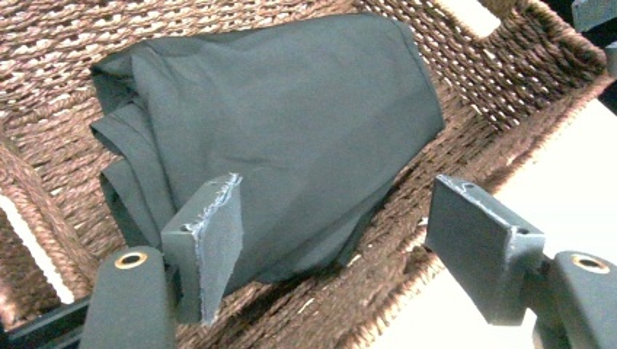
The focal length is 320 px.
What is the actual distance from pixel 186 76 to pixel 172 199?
101 mm

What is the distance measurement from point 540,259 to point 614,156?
44.2 centimetres

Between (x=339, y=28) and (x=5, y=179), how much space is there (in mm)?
264

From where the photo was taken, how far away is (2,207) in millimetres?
160

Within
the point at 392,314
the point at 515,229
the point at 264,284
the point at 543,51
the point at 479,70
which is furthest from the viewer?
the point at 479,70

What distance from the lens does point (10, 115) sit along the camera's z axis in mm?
233

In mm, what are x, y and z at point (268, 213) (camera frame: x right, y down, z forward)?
(-26, 24, 201)

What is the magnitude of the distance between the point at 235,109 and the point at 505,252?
203mm

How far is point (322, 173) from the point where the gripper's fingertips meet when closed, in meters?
0.121

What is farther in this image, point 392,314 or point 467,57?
point 467,57

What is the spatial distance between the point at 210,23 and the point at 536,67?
0.295 metres

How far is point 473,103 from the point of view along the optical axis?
0.347 meters

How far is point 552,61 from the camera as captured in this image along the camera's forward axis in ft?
0.879

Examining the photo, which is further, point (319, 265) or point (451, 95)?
point (451, 95)

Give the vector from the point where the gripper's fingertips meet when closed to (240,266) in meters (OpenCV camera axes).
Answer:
(-0.049, 0.046, 0.068)

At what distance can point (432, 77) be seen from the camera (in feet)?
1.172

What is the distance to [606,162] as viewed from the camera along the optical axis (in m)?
0.370

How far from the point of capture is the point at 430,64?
0.361 meters

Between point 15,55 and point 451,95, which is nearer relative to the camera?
point 15,55

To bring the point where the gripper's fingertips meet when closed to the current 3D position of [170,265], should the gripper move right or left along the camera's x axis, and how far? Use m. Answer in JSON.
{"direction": "left", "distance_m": 0.040}

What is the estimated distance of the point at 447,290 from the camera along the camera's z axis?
275 millimetres

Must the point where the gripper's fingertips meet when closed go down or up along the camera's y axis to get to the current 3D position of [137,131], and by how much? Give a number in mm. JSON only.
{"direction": "up", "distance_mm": 34}

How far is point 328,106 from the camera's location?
261 mm

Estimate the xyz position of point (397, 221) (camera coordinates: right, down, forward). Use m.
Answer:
(0.077, 0.040, 0.272)

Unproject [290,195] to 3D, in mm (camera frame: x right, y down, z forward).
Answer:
(-12, 14, 214)

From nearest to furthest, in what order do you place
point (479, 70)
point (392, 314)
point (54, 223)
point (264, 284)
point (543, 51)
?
point (392, 314)
point (54, 223)
point (264, 284)
point (543, 51)
point (479, 70)

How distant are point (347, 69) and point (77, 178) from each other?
232 millimetres
